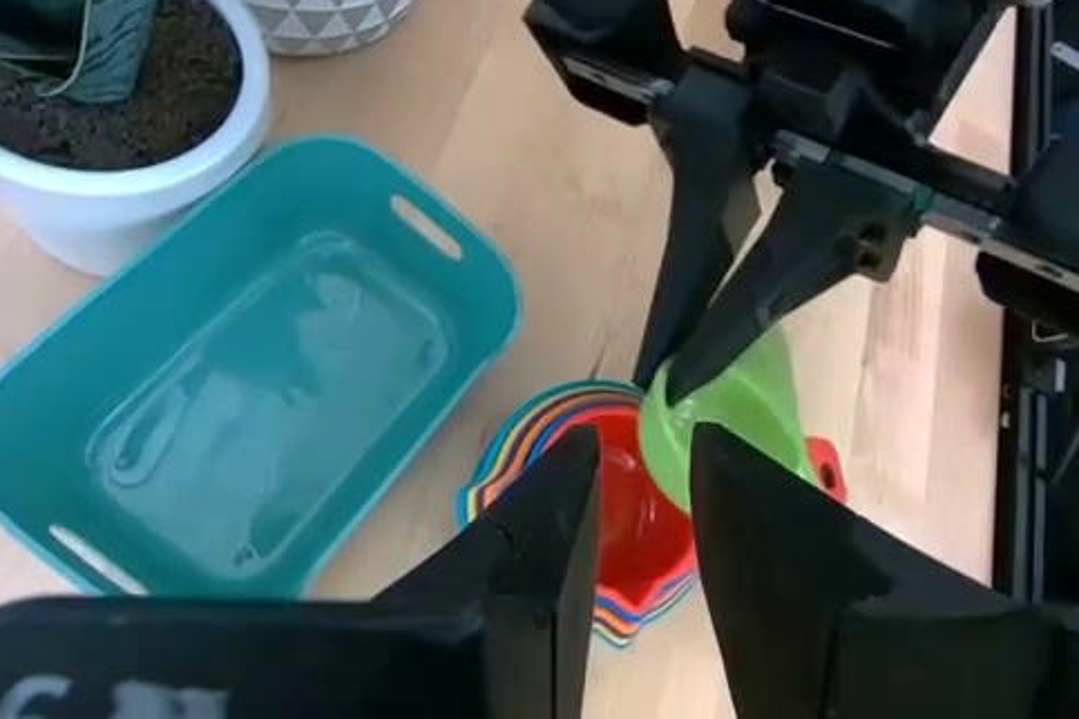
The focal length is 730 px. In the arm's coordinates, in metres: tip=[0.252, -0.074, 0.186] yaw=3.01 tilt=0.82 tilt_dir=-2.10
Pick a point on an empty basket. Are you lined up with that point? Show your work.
Empty basket: pixel (56, 394)
Spot straight below the gripper: (406, 553)
Gap right in the image: about -0.117 m
Gap up in the image: about 0.040 m
Image right, in the arm's axes = (cos(yaw), sin(yaw)) = (cos(3.01), sin(3.01)) = (-0.991, 0.131)
Image up, in the arm's axes = (-sin(yaw), cos(yaw)) = (-0.131, -0.991)
Move = gap right * image right + gap up * image up = -0.117 * (-0.991, 0.131) + 0.040 * (-0.131, -0.991) = (0.111, -0.055) m
New position = tip + move = (0.252, -0.074) + (0.111, -0.055) = (0.363, -0.129) m
Distance to move = sqrt(0.111^2 + (-0.055)^2) = 0.124 m
Lined up (within 0.02 m)? 0.124 >= 0.02, so no
